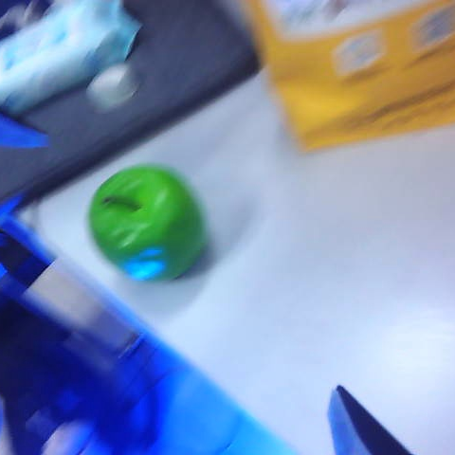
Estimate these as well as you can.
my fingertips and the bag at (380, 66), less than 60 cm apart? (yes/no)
yes
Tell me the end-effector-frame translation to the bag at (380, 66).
right by 10.5 cm, up by 3.0 cm and forward by 20.0 cm
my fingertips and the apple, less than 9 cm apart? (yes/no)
no
